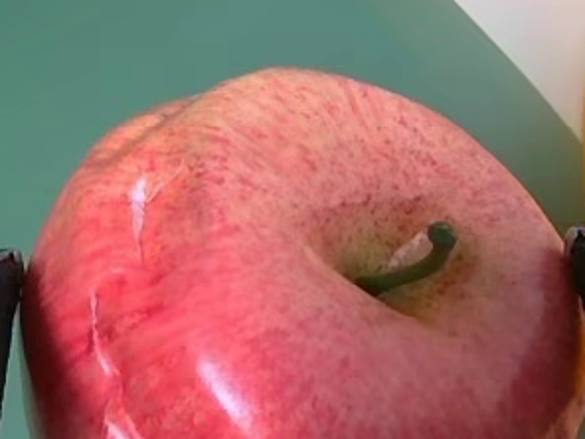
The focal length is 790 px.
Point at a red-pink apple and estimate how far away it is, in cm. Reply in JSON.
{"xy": [287, 360], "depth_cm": 7.8}
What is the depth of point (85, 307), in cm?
8.5
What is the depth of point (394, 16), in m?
0.212
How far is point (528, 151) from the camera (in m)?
0.193
